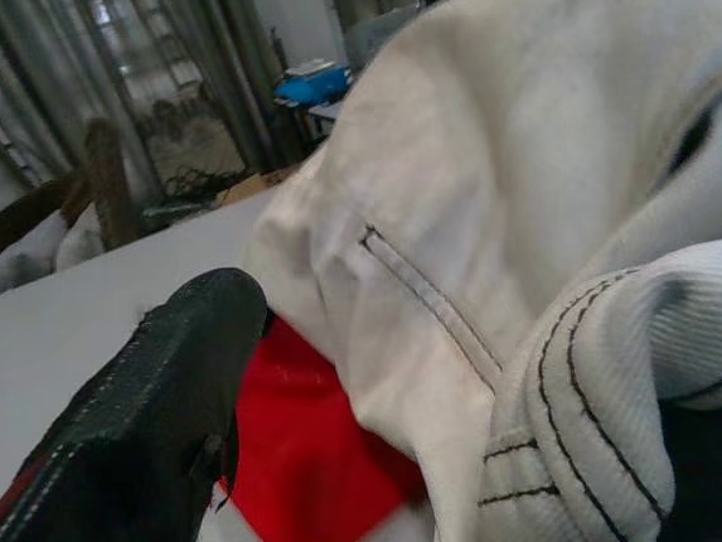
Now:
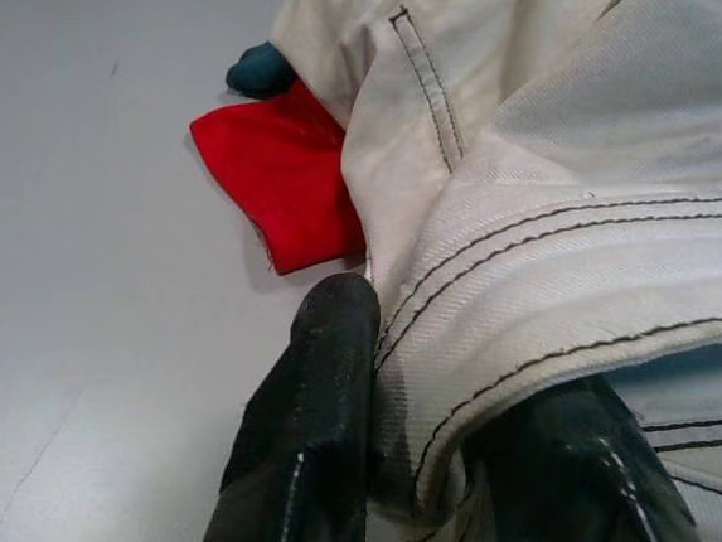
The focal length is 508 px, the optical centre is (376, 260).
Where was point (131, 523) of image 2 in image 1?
out of view
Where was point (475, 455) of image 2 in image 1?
out of view
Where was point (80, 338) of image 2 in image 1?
out of view
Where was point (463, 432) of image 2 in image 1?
on the gripper
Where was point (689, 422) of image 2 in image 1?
out of view
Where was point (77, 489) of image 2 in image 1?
out of view
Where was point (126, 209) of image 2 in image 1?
hidden
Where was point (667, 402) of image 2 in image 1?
out of view
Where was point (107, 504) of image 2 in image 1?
out of view
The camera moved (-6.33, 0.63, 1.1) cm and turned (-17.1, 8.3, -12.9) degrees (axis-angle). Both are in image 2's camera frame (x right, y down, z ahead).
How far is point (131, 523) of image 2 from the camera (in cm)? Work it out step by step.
Same point in image 1: out of view, so can't triangulate
Depth ≈ 14.7 cm
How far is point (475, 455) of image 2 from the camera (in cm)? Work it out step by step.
Same point in image 1: out of view, so can't triangulate
Depth ≈ 6.6 cm
